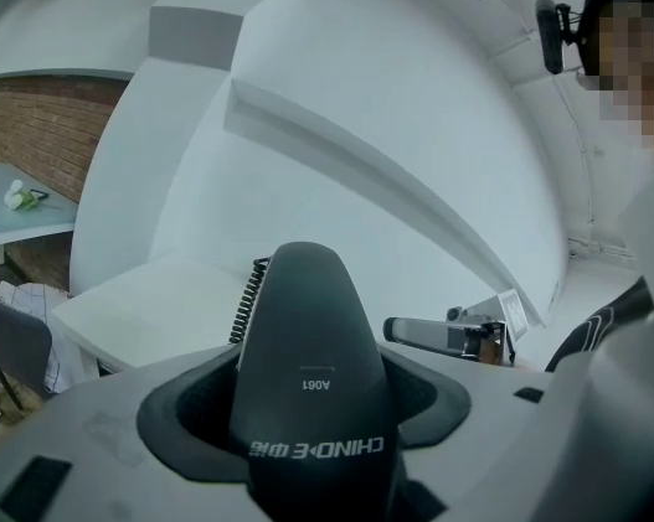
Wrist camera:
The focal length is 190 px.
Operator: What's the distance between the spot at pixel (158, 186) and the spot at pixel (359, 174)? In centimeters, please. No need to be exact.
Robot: Roughly 83 centimeters in a straight line.
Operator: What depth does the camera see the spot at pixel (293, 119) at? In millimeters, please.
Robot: I'd say 672 millimeters.
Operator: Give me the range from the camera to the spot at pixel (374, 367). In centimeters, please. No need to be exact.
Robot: It's 8 centimeters away.
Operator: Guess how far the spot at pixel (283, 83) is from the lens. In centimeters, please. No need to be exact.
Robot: About 52 centimeters.
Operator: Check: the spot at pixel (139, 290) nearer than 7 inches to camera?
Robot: no
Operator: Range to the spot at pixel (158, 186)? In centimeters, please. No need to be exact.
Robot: About 44 centimeters from the camera.
